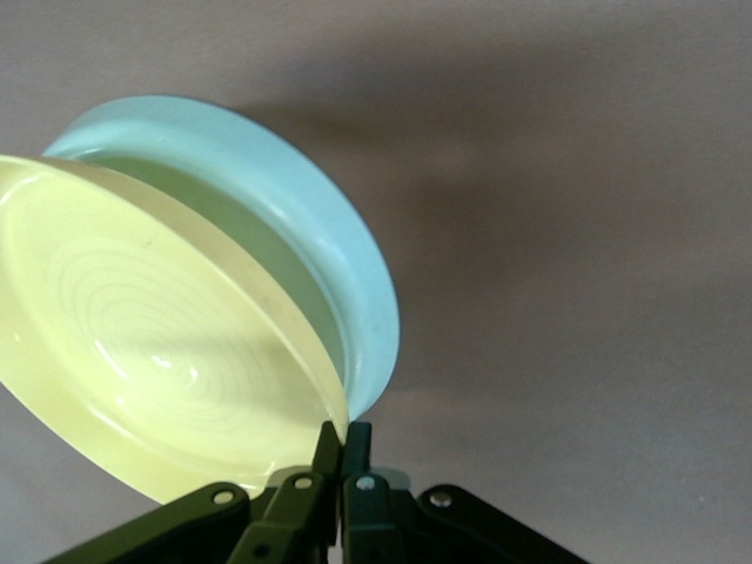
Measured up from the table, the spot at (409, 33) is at 0.0 centimetres.
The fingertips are 4.8 centimetres off the table.
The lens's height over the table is 14.9 centimetres.
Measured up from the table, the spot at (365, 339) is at 2.4 centimetres.
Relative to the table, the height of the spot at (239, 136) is 2.2 centimetres.
